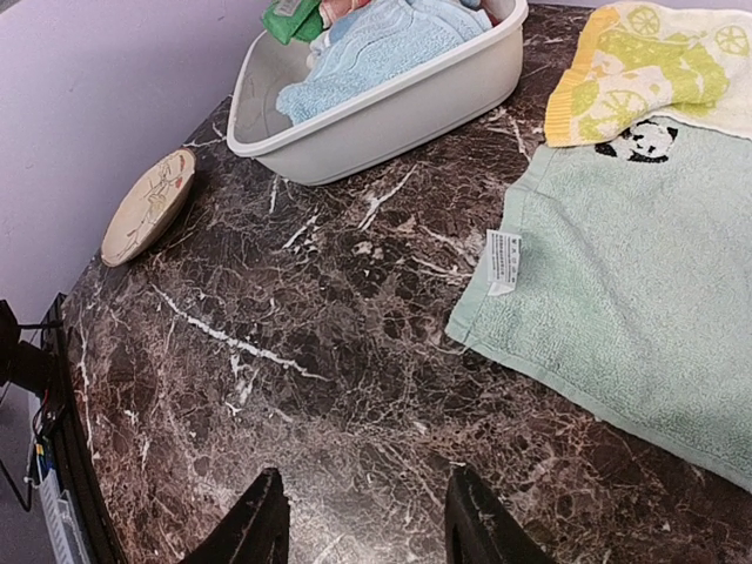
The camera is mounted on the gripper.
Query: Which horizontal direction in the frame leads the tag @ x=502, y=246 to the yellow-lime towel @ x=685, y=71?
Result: right
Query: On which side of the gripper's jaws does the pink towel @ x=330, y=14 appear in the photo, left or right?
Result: left
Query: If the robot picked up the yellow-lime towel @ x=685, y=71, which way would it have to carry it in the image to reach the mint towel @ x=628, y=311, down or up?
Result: down
